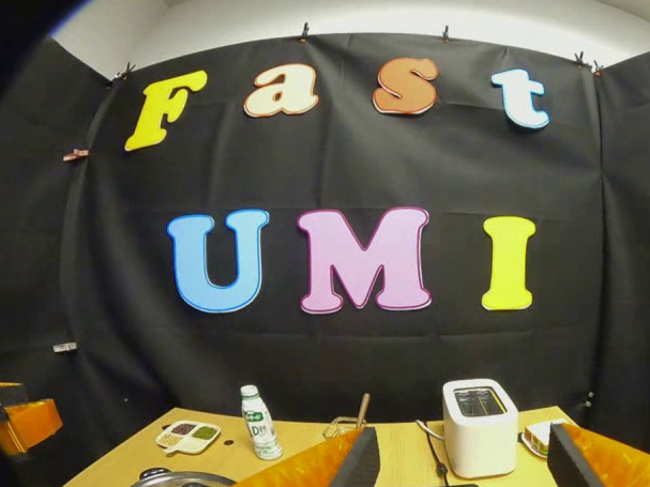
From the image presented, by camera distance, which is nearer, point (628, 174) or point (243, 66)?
point (628, 174)

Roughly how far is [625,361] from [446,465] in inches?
27.22

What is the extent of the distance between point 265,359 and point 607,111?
1.527m

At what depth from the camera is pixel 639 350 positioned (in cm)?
63.6

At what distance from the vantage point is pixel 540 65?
0.989 meters

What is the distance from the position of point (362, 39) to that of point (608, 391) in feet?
5.332

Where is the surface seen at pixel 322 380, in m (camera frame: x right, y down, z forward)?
(-0.030, 0.438, 0.933)

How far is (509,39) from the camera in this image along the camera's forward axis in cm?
105.4

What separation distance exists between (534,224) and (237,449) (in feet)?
3.624

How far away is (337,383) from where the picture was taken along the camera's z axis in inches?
36.49

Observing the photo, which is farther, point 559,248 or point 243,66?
point 243,66

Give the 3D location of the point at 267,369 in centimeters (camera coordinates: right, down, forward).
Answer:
(-19.6, 40.2, 95.5)

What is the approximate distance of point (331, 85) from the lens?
1014mm

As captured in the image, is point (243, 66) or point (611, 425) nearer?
point (611, 425)

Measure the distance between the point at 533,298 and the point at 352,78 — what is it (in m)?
0.988

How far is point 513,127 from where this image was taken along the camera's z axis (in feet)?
3.108

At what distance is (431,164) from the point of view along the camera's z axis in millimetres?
953

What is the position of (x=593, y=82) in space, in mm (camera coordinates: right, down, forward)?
(983, -816, 952)

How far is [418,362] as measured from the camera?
0.900 metres

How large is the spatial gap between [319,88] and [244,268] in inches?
25.81

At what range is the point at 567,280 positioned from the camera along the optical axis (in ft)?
2.802
